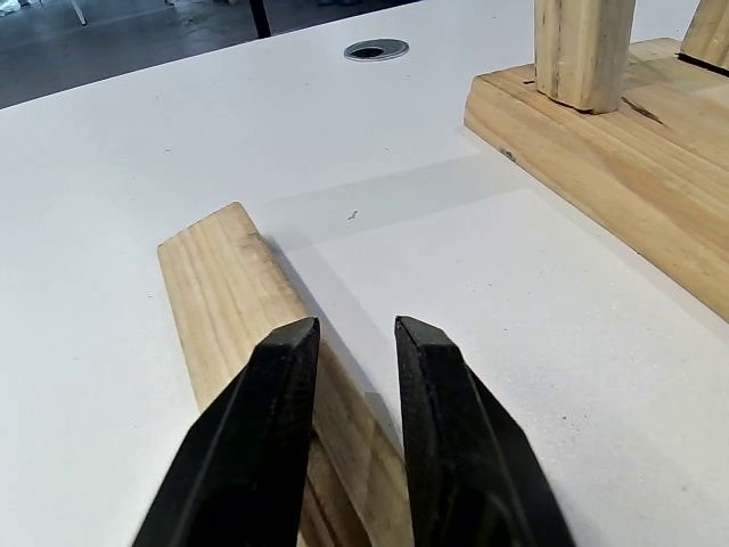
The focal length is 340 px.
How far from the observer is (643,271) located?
0.484 ft

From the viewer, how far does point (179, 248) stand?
0.505 feet

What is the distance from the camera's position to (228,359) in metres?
0.117

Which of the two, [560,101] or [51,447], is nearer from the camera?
[51,447]

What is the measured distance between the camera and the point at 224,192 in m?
0.210

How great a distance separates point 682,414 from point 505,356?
0.181 feet

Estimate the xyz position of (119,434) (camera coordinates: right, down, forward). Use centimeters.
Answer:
(-8.6, 4.8, 12.2)

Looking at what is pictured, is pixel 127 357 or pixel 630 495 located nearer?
pixel 630 495

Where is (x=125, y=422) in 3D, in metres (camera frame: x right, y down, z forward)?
(-0.086, 0.044, 0.125)

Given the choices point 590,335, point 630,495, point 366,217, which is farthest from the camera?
point 366,217

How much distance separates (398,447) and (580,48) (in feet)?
0.650

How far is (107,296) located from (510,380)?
18.0 cm

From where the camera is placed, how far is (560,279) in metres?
0.148

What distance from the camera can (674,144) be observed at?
157 mm

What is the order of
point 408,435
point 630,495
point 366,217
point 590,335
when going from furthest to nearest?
point 366,217
point 590,335
point 630,495
point 408,435

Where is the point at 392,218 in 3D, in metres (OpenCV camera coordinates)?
(0.015, -0.043, 0.183)

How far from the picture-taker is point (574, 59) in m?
0.170

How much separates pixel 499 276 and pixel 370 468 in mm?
100

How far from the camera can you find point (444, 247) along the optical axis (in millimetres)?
166

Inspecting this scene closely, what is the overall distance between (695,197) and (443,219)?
0.321ft

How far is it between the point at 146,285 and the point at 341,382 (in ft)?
0.393

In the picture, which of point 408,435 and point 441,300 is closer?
point 408,435

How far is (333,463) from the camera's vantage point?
9.2cm
